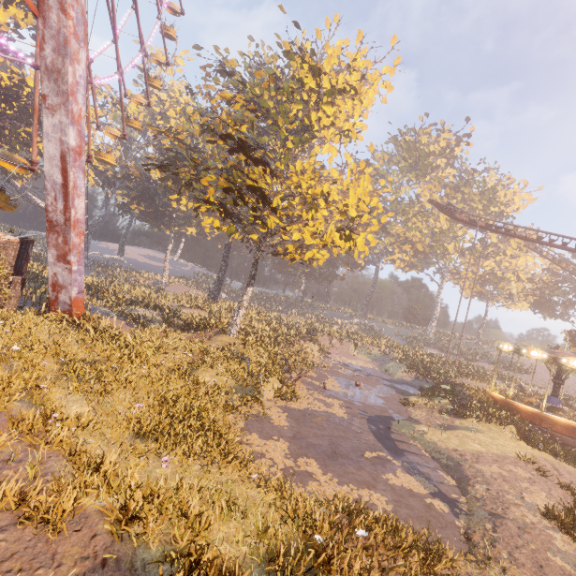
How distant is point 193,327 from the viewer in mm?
21603

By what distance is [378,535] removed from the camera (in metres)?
5.81

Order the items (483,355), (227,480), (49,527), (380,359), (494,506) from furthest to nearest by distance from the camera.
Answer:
(483,355) → (380,359) → (494,506) → (227,480) → (49,527)

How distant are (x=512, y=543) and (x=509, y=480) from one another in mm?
4342

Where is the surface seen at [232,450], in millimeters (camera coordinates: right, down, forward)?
(-1560, 4591, 8383)

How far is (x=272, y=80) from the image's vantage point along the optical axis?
16506 mm

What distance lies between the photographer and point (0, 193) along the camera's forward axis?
14.2 meters

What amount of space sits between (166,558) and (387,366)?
29.3 meters

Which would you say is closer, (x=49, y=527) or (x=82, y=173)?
(x=49, y=527)

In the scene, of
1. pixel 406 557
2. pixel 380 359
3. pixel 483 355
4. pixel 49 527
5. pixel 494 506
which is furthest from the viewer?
pixel 483 355

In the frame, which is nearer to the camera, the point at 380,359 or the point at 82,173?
the point at 82,173

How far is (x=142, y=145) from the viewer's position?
60.0 metres

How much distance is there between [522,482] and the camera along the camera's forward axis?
10602 millimetres

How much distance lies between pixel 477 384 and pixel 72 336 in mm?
32653

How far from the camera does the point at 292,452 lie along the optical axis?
9577 mm

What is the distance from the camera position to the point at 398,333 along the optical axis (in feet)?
188

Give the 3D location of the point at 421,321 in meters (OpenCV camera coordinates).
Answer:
(25.63, 6.48, 57.68)

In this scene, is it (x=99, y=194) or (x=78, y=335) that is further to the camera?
(x=99, y=194)

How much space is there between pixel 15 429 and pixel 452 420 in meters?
19.5

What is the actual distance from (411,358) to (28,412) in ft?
104

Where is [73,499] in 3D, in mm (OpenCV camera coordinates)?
(-3692, 3643, 5085)

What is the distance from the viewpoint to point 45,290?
69.2 ft

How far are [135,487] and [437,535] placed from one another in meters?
6.99
